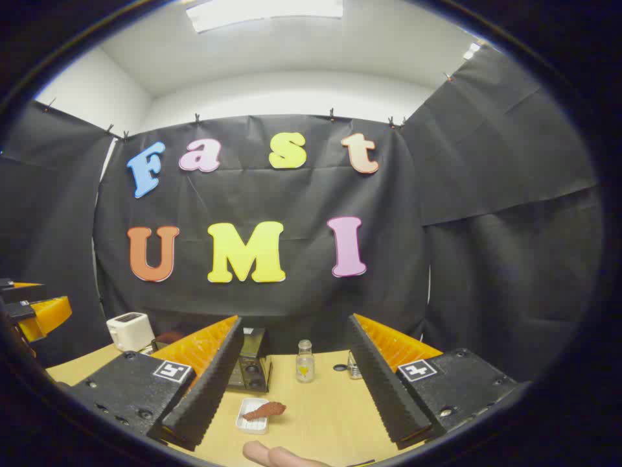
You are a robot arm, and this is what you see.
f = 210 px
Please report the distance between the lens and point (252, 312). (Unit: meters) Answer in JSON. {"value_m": 0.839}
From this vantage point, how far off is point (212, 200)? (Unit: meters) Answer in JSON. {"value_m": 0.899}
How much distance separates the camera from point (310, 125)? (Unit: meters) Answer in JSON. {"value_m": 1.043}
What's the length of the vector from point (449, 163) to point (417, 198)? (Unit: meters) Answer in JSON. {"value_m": 0.319}
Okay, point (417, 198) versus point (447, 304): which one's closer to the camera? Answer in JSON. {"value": "point (447, 304)"}
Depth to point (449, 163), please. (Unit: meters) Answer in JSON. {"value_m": 0.751}
